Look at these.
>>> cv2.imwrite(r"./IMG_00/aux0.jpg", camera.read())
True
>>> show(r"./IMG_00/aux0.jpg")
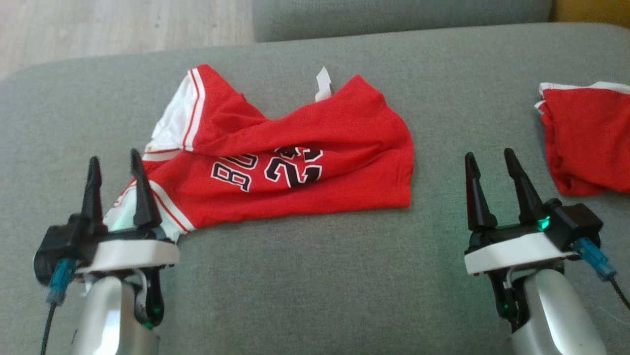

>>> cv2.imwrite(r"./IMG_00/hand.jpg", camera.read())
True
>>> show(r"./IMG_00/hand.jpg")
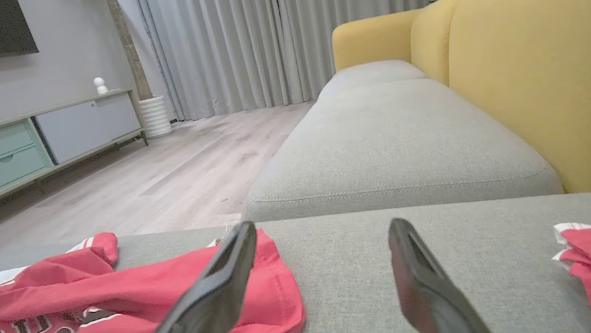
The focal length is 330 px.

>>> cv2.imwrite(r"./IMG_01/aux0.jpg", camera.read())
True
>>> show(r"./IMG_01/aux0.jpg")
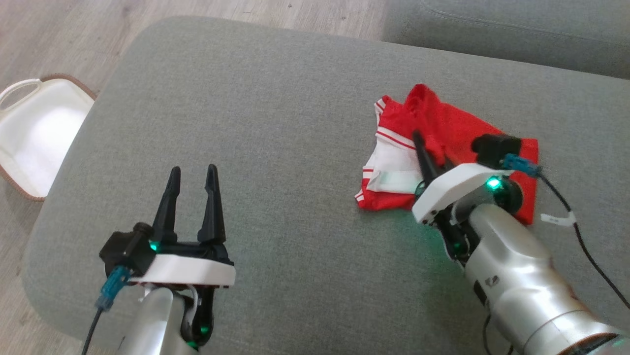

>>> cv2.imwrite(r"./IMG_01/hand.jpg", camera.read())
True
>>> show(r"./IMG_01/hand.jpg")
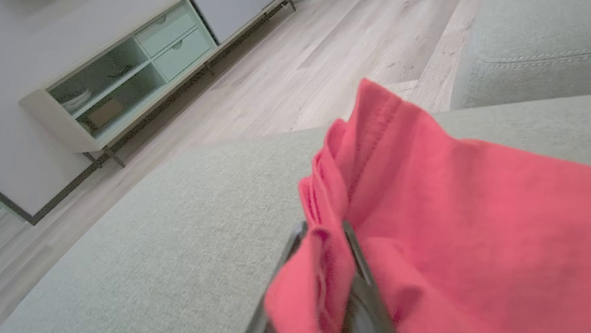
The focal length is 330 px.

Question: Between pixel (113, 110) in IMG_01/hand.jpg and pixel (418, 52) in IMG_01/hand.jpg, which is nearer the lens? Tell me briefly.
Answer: pixel (418, 52) in IMG_01/hand.jpg

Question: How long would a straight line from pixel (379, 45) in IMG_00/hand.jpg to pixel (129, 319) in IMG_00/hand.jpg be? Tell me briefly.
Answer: approx 8.7 ft

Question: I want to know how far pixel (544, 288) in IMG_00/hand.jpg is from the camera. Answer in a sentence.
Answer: Its depth is about 0.7 ft.

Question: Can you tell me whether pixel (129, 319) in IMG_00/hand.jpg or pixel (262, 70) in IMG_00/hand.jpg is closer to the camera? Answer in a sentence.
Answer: Pixel (129, 319) in IMG_00/hand.jpg is closer.

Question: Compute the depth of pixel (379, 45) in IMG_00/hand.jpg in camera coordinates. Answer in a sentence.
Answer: Its depth is about 8.4 ft.

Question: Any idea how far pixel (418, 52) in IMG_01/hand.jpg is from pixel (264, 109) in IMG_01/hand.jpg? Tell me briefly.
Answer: Around 2.2 ft, point to point.

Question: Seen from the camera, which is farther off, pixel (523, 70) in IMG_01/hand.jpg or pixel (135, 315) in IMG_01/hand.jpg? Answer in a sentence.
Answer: The farther one is pixel (523, 70) in IMG_01/hand.jpg.

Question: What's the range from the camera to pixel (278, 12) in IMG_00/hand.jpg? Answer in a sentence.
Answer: That's 11.4 ft.

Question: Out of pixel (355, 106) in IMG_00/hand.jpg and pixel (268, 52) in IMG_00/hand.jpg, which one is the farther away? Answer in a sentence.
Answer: That would be pixel (268, 52) in IMG_00/hand.jpg.

